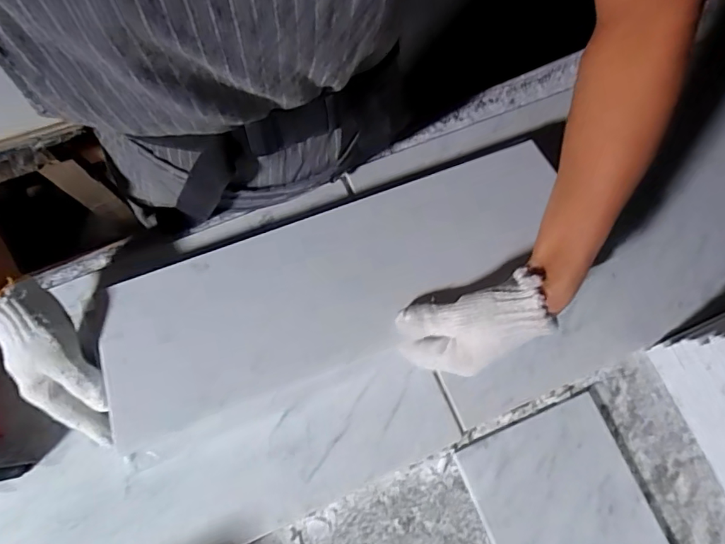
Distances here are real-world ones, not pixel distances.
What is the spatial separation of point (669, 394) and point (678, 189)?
0.805 feet

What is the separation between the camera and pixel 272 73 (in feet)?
0.901

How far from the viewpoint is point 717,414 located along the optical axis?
0.458 metres

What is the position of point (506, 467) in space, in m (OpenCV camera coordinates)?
(0.141, 0.191, 0.481)

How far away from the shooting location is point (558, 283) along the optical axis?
36.9 cm

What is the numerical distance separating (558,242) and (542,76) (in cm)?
35.5

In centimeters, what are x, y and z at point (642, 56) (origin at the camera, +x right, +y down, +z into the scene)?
(17.7, -13.6, 31.3)

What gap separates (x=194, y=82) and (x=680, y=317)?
0.536 m

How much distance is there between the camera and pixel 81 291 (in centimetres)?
50.4

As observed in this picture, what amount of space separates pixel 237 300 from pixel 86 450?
0.687 feet

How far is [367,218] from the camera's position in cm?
47.7

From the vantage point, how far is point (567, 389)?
51.2 centimetres

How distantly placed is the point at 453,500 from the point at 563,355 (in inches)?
7.33

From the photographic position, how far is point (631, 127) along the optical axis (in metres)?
0.332

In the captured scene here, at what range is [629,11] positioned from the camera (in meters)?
0.304

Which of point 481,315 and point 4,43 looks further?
point 481,315

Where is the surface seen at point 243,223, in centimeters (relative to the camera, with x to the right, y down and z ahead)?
(-13.0, -5.3, 53.7)

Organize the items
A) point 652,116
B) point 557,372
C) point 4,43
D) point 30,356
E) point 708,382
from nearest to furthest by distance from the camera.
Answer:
point 4,43, point 652,116, point 30,356, point 708,382, point 557,372

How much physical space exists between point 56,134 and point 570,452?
803 mm

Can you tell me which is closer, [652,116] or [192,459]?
[652,116]

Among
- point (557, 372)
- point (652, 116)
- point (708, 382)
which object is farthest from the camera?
point (557, 372)

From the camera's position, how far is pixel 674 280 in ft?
1.807

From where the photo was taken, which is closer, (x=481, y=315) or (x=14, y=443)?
(x=481, y=315)
